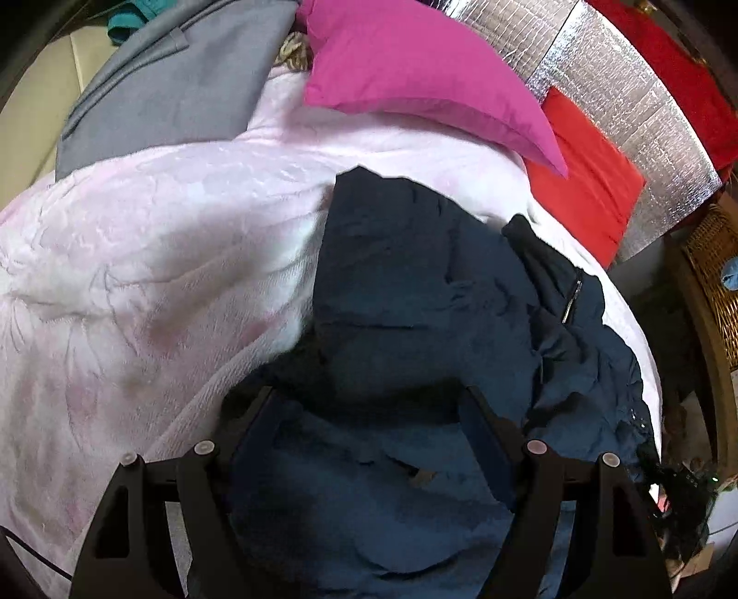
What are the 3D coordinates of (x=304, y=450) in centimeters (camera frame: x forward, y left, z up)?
(12.3, 3.1, -6.5)

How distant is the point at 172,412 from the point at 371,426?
105 mm

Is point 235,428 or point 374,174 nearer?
point 235,428

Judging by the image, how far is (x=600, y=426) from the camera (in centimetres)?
13.9

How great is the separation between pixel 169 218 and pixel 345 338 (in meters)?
0.171

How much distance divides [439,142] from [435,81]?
11.6 cm

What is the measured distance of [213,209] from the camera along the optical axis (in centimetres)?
18.9

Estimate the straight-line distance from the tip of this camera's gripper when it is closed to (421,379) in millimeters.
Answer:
28

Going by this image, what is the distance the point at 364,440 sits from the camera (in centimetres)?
13.0

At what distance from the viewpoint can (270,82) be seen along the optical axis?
0.271m

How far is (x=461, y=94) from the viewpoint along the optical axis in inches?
8.29

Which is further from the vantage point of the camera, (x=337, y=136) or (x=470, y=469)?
(x=337, y=136)

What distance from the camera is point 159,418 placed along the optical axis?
11.2 centimetres

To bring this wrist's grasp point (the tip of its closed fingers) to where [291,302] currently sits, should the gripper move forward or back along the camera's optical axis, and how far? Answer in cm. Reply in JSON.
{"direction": "forward", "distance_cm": 3.5}

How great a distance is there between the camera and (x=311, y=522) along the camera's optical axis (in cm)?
10.6

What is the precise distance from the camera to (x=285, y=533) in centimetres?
9.9

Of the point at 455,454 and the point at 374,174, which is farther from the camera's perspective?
the point at 374,174

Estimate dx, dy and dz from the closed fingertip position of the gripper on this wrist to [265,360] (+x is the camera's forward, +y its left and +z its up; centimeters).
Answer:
(1.0, 5.4, 1.1)

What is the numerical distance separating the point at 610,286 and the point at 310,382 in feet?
2.210

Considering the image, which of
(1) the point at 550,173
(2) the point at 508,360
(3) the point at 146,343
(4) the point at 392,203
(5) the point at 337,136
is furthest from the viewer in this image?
(1) the point at 550,173

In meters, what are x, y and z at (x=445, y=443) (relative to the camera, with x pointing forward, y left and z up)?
(0.128, -0.039, -0.064)

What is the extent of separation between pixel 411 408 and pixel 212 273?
0.143m

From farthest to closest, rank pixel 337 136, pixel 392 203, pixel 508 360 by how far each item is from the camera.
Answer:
pixel 337 136, pixel 392 203, pixel 508 360

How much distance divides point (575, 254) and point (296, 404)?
1.786 ft

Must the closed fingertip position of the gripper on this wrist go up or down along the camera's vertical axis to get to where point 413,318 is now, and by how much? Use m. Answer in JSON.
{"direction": "up", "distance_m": 0.033}

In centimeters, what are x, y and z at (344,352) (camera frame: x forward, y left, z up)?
(13.5, 1.2, -1.8)

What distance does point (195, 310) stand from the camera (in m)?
0.146
